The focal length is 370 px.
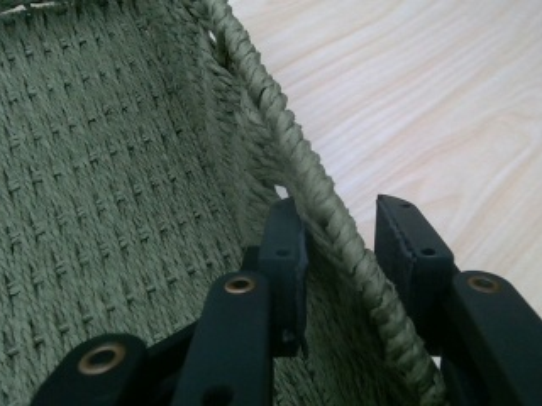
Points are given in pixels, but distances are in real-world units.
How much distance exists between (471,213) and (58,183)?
0.739 ft

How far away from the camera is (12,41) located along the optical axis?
0.22 m

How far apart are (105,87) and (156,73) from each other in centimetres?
2.9

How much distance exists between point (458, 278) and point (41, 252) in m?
0.18

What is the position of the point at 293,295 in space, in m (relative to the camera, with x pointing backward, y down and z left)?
(-0.075, 0.019, -0.005)

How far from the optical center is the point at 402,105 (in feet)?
0.76

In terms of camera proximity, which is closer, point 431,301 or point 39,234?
point 431,301

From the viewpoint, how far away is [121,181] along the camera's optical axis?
196 mm

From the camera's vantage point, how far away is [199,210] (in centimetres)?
19.3

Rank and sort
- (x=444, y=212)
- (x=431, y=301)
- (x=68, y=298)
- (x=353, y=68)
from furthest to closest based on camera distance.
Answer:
(x=353, y=68), (x=444, y=212), (x=68, y=298), (x=431, y=301)

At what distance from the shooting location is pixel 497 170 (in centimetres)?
21.8

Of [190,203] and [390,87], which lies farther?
[390,87]

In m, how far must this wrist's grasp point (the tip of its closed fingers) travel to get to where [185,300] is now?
0.10

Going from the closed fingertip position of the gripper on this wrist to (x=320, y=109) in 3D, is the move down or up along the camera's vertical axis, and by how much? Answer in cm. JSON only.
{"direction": "up", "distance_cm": 6.5}

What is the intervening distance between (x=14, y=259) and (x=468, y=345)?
194mm

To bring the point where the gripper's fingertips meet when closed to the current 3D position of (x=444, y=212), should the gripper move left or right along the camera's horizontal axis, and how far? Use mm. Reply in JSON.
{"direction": "right", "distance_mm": 80}

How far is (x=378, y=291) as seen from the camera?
0.07 m

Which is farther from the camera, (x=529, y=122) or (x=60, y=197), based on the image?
(x=529, y=122)

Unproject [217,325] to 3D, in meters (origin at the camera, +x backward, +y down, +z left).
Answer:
(-0.062, 0.020, 0.009)

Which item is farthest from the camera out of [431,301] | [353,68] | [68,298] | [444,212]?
[353,68]

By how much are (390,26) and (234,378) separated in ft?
0.89

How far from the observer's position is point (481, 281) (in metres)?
0.07

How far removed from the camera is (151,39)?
0.23m

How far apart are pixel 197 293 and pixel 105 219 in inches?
2.32

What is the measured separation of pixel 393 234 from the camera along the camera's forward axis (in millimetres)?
86

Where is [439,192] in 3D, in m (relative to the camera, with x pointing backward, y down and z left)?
(-0.209, -0.007, -0.100)

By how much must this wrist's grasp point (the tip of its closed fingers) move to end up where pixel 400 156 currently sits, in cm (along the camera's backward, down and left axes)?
(-10.6, -3.5, -5.8)
